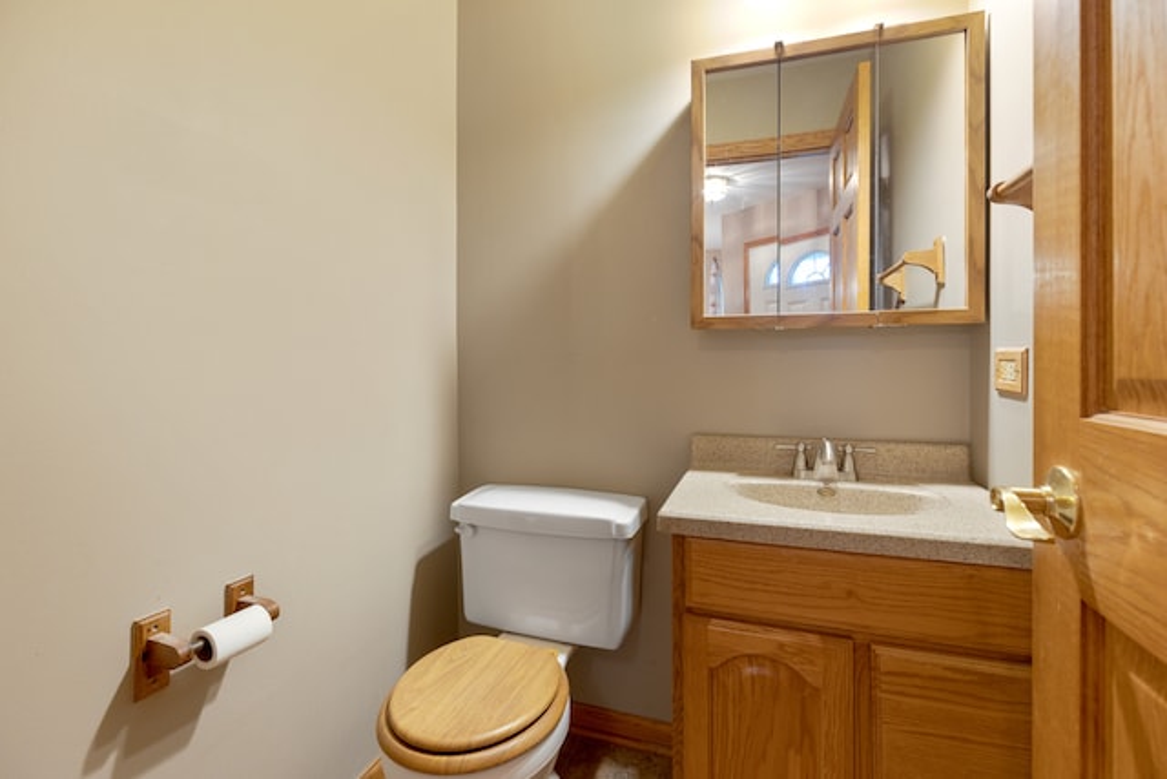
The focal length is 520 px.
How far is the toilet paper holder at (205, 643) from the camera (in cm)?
87.5
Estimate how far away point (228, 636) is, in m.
0.911
